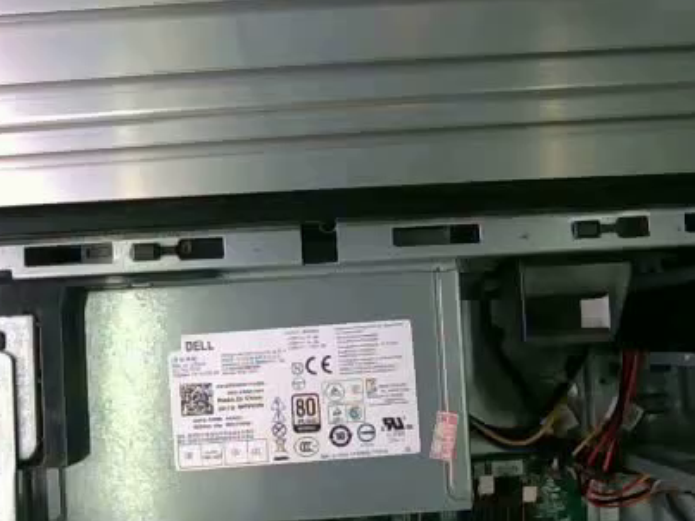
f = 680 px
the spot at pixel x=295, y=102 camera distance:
0.39m
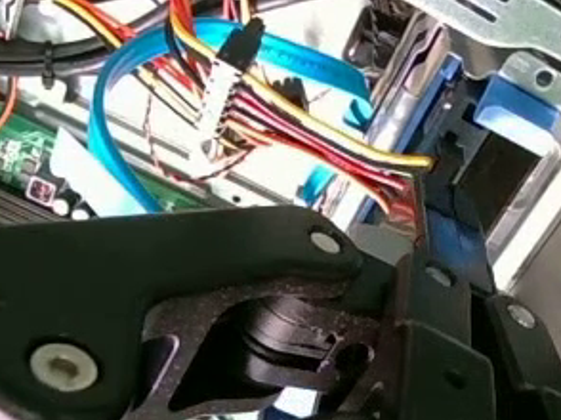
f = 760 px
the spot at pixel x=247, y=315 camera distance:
0.11m
